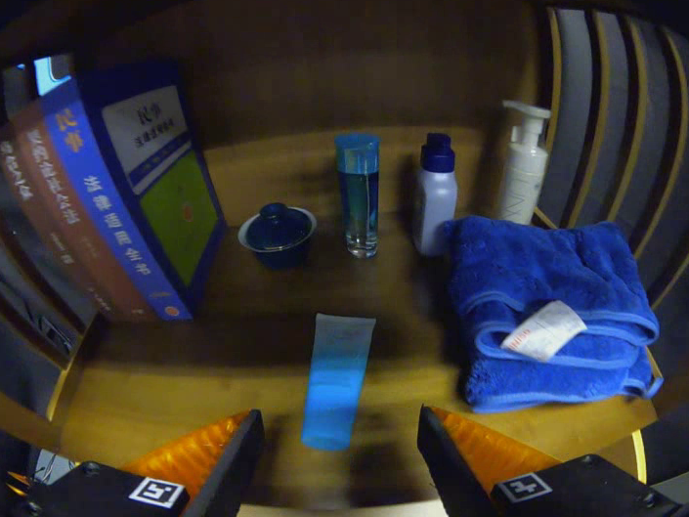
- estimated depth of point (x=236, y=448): 0.09 m
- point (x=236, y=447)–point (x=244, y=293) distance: 0.22 m
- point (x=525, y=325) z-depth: 0.16 m
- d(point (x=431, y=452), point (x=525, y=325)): 0.10 m
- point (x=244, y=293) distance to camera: 0.31 m
